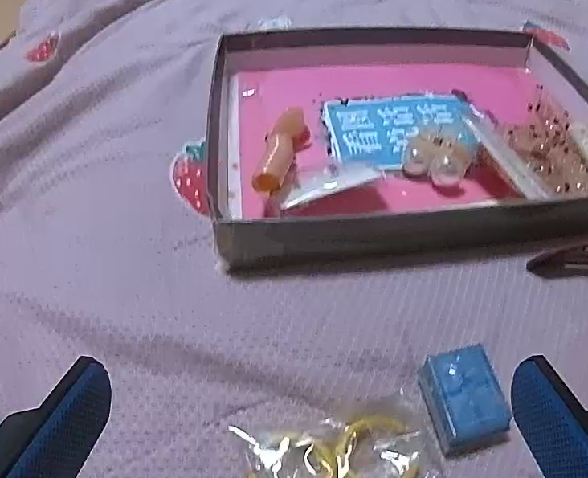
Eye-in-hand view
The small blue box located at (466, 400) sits 200 millimetres from the camera.
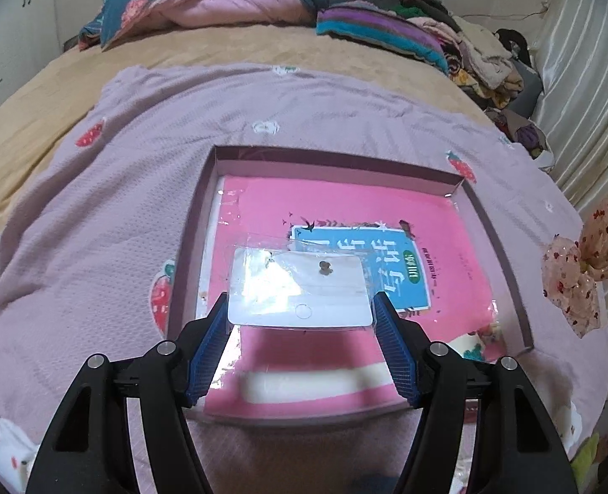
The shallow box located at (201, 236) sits 203 millimetres from the camera.
